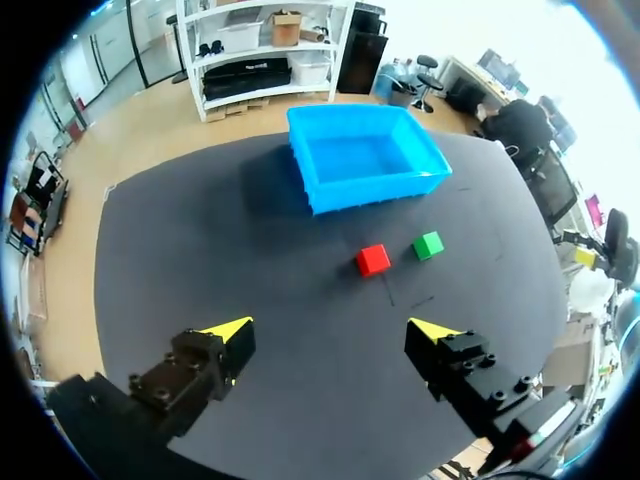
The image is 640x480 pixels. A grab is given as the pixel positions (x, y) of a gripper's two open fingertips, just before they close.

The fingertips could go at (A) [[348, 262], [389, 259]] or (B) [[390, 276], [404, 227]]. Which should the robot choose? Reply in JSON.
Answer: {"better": "A", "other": "slips"}

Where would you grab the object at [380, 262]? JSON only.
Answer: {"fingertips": [[362, 292], [377, 236]]}

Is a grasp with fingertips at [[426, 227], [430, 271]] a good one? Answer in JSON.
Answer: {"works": true}

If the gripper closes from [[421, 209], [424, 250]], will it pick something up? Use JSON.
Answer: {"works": false, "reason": "finger_hits_object"}

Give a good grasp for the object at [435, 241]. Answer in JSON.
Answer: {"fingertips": [[409, 228], [439, 268]]}

